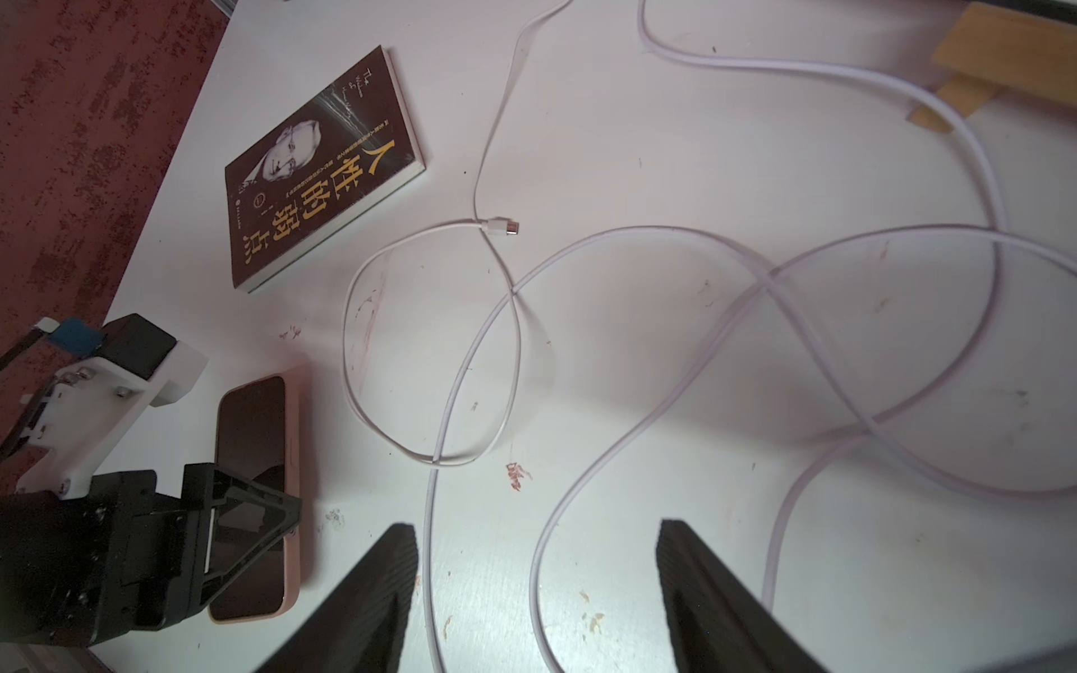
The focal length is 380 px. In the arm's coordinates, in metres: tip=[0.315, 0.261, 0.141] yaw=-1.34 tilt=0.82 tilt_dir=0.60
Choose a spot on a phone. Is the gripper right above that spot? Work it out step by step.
Phone: pixel (259, 408)
Where the gripper would land: (616, 495)
Error right in the image ≈ -0.262 m
Error up in the image ≈ 0.048 m
Image right, in the arm's axes = (cos(yaw), sin(yaw)) = (cos(-1.34), sin(-1.34)) = (0.229, -0.973)
Image up, in the arm's axes = (-sin(yaw), cos(yaw)) = (0.973, 0.229)
Move = error right * image right + error up * image up = -0.262 * (0.229, -0.973) + 0.048 * (0.973, 0.229) = (-0.013, 0.266) m
Target = tip + move = (0.315, 0.261) + (-0.013, 0.266) = (0.302, 0.527) m
Length of the move = sqrt((-0.013)^2 + 0.266^2) = 0.266 m
Lined up (within 0.02 m)? 0.266 >= 0.02, so no
